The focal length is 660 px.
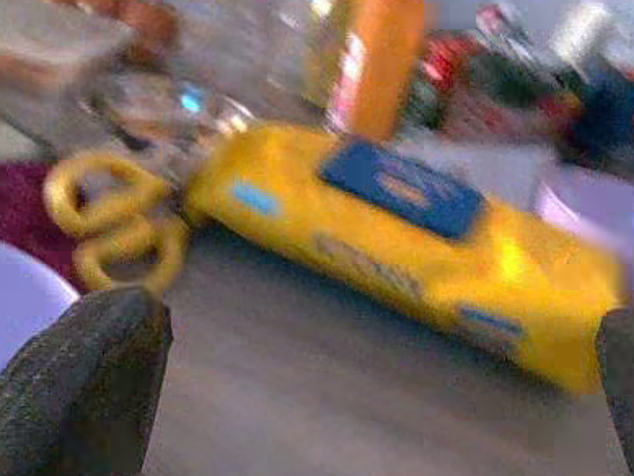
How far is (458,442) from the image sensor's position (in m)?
0.287

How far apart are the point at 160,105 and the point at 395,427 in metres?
0.325

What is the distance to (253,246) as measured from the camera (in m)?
0.389

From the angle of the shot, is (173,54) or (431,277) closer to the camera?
(431,277)

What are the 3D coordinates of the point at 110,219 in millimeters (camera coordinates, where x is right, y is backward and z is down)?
(-95, -305, -8)

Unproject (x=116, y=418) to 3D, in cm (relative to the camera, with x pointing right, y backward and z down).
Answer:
(-2.3, -7.6, 2.1)

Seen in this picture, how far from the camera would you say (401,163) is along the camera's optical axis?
0.381 m

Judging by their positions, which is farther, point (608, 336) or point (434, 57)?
point (434, 57)

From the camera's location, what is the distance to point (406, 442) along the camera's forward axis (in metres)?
0.278

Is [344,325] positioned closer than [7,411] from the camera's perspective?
No

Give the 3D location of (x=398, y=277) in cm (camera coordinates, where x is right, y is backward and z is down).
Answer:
(3.9, -31.9, 1.9)

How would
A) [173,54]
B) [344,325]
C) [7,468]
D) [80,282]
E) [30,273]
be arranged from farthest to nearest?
[173,54], [344,325], [80,282], [30,273], [7,468]

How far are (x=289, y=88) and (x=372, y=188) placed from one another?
12.50 inches

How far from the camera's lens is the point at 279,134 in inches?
14.79

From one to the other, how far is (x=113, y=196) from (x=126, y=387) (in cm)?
25.6

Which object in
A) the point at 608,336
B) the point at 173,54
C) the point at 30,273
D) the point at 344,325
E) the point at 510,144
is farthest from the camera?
the point at 173,54

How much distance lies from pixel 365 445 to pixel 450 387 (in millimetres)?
69

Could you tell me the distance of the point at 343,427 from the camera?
0.908 feet

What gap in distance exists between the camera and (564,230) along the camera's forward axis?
0.375 m

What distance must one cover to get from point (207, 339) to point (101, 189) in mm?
97

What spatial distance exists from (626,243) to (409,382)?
0.160 metres

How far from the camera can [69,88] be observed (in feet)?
1.606

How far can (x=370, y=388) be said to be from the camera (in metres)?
0.304
